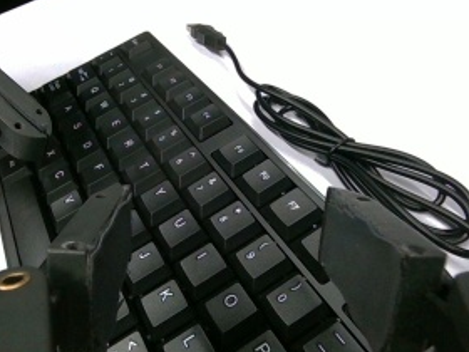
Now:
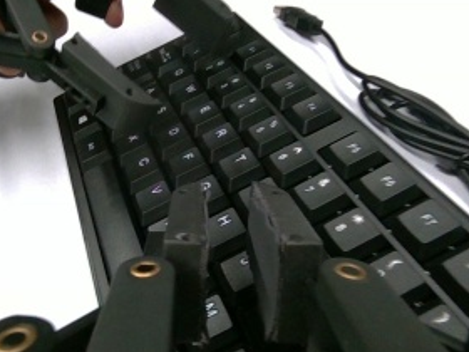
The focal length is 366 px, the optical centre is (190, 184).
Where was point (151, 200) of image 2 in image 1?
[64, 209]
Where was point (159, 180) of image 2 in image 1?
[72, 190]
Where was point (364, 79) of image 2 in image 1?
[257, 89]
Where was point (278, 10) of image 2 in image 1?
[190, 28]
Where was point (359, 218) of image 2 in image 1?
[238, 210]
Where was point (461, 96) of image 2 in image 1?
[338, 99]
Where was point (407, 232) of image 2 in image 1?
[277, 218]
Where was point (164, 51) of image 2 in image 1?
[83, 70]
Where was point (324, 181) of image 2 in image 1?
[212, 180]
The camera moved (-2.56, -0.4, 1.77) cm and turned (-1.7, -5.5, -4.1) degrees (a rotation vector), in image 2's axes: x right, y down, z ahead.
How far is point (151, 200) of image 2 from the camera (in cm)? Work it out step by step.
In image 1: (64, 209)
Lens distortion: small
With the camera's turn undone = (64, 209) rotated by (1.7, 5.5, 4.1) degrees = (101, 190)
Shift in x = 101 − 151 = -50 px
Pixels from centre = 101 − 190 = -89 px
Depth = (focal length × move right − pixels from centre × move ahead) / shift = (366 × (-2.56) − (-89) × 1.77) / (-50) = (-936.96 − (-157.53)) / (-50) = -779.43 / (-50) = 15.6 cm
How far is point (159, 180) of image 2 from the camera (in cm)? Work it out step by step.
In image 1: (72, 190)
Lens distortion: small
With the camera's turn undone = (72, 190) rotated by (1.7, 5.5, 4.1) degrees = (110, 172)
Shift in x = 110 − 159 = -49 px
Pixels from centre = 110 − 190 = -80 px
Depth = (focal length × move right − pixels from centre × move ahead) / shift = (366 × (-2.56) − (-80) × 1.77) / (-49) = (-936.96 − (-141.6)) / (-49) = -795.36 / (-49) = 16.2 cm
